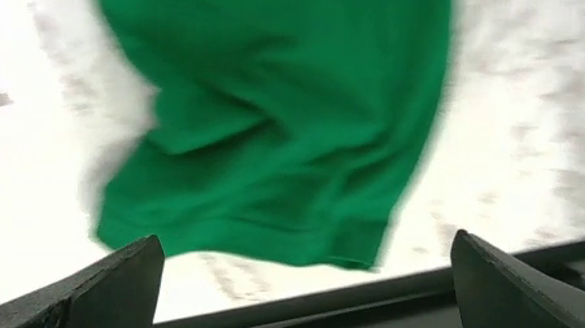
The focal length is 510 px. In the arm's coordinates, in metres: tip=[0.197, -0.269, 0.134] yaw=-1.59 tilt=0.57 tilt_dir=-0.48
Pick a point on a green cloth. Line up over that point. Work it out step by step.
Green cloth: pixel (280, 1)
Where the gripper would land: (244, 145)
Gap right in the image ≈ 0.022 m
Gap up in the image ≈ 0.064 m
Image right, in the arm's axes = (cos(yaw), sin(yaw)) = (cos(-1.59), sin(-1.59)) = (-0.019, -1.000)
Image up, in the arm's axes = (-sin(yaw), cos(yaw)) = (1.000, -0.019)
Move = gap right × image right + gap up × image up = 0.022 × (-0.019, -1.000) + 0.064 × (1.000, -0.019) = (0.064, -0.023) m
Goal = tip + move = (0.197, -0.269) + (0.064, -0.023) = (0.261, -0.292) m
Distance to move = √(0.064² + (-0.023)²) = 0.068 m
Lined up before moving (within 0.02 m)? 0.068 ≥ 0.02, so no
